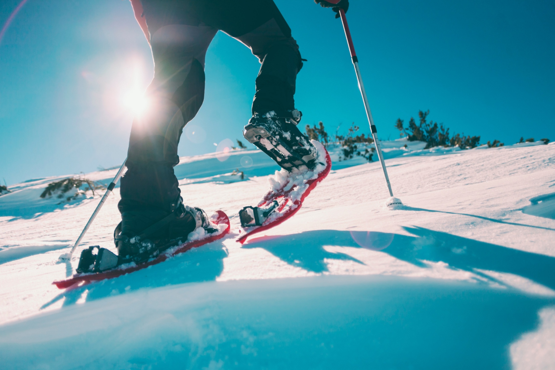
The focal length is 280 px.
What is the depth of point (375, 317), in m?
0.408
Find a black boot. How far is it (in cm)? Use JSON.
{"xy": [156, 231], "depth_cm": 74.4}
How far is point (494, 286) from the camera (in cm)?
39.5
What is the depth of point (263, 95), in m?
0.905
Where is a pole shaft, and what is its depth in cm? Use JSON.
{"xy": [365, 99], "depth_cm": 107.4}
